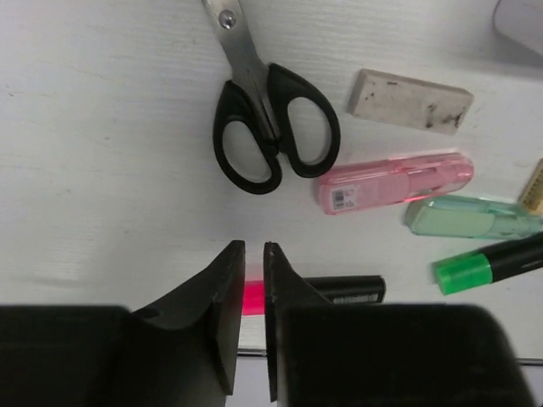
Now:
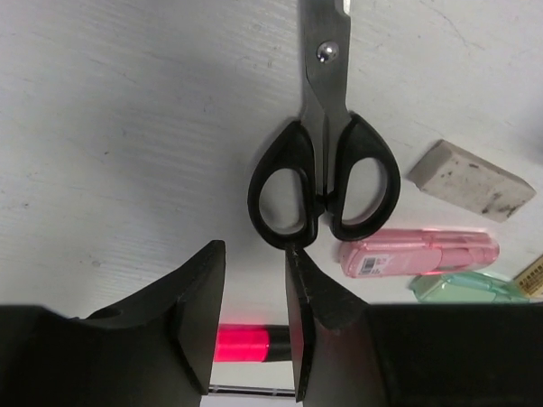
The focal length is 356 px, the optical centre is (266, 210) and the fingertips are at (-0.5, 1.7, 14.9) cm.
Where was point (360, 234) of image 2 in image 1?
[321, 169]
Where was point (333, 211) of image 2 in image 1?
[284, 151]
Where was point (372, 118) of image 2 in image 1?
[292, 63]
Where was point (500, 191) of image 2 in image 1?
[433, 103]
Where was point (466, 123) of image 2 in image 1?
[378, 48]
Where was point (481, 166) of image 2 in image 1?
[400, 82]
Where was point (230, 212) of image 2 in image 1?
[210, 171]
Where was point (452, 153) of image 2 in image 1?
[367, 76]
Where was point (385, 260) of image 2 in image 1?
[353, 190]
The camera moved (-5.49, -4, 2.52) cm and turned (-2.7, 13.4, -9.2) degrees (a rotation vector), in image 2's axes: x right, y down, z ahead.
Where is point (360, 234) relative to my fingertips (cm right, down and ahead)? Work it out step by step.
Same point in image 1: (321, 169)
Lens distortion: small
Without the rotation = (321, 169) rotated by (2.7, -13.4, 9.2) degrees = (245, 155)
Shift in x = 245 - 360 = -115 px
Pixels from centre = 245 - 266 = -21 px
Depth = (focal length * move right - pixels from centre * move ahead) / shift = (356 * (-5.49) - (-21) * 2.52) / (-115) = (-1954.44 - (-52.92)) / (-115) = -1901.52 / (-115) = 16.5 cm
Right of the camera = (x - centre x) * depth / focal length = (360 - 266) * 16.5 / 356 = 4.4 cm
Down from the camera = (y - centre y) * depth / focal length = (234 - 210) * 16.5 / 356 = 1.1 cm
From the fingertips = (right, down, depth) - fingertips = (4.4, 1.1, 16.5) - (-0.5, 1.7, 14.9) = (4.9, -0.6, 1.6) cm
Is that point where the fingertips would close? maybe
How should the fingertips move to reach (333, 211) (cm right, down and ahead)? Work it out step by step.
Same point in image 1: (284, 151)
Lens distortion: small
Without the rotation = (284, 151) rotated by (2.7, -13.4, 9.2) degrees = (211, 130)
Shift in x = 211 - 333 = -122 px
Pixels from centre = 211 - 266 = -55 px
Depth = (focal length * move right - pixels from centre * move ahead) / shift = (356 * (-5.49) - (-55) * 2.52) / (-122) = (-1954.44 - (-138.6)) / (-122) = -1815.84 / (-122) = 14.9 cm
Right of the camera = (x - centre x) * depth / focal length = (333 - 266) * 14.9 / 356 = 2.8 cm
Down from the camera = (y - centre y) * depth / focal length = (211 - 210) * 14.9 / 356 = 0.0 cm
From the fingertips = (right, down, depth) - fingertips = (2.8, 0.0, 14.9) - (-0.5, 1.7, 14.9) = (3.3, -1.7, 0.0) cm
Is that point where the fingertips would close? maybe
